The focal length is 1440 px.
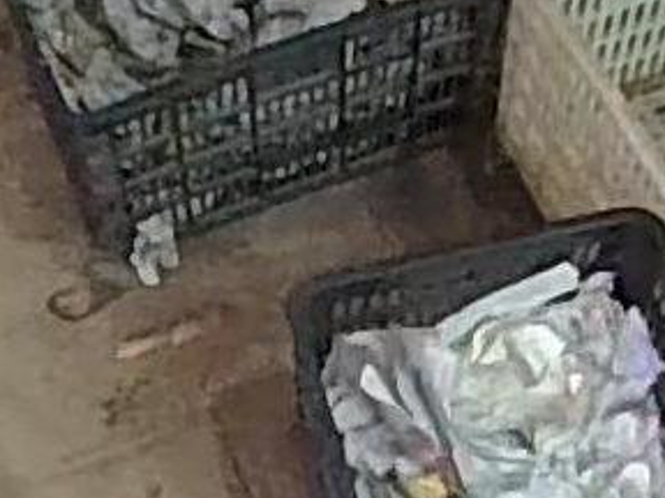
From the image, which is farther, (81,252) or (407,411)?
(81,252)

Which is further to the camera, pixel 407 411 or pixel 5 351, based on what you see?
pixel 5 351

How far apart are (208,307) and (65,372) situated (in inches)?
6.60

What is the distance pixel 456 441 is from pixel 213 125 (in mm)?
417

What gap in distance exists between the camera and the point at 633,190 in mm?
1369

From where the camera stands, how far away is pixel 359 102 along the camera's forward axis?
1.54 m

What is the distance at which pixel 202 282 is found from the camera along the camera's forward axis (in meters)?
1.58

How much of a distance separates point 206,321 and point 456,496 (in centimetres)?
37.3

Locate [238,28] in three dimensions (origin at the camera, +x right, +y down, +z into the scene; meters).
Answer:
(-0.103, -0.243, 1.583)

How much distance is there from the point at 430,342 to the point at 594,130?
277mm

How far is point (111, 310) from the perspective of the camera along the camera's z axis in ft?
5.10

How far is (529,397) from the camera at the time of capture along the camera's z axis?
1364 mm

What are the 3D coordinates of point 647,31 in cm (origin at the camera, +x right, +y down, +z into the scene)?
(35.2, -24.4, 162.5)

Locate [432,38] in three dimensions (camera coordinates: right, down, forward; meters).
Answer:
(0.105, -0.221, 1.509)

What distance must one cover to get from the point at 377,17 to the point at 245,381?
40.5cm

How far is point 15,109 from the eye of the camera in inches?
66.16

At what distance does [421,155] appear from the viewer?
1.60 meters

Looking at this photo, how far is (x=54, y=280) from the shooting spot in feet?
5.17

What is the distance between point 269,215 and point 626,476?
1.648 ft

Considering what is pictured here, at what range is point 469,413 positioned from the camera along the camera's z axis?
1357mm
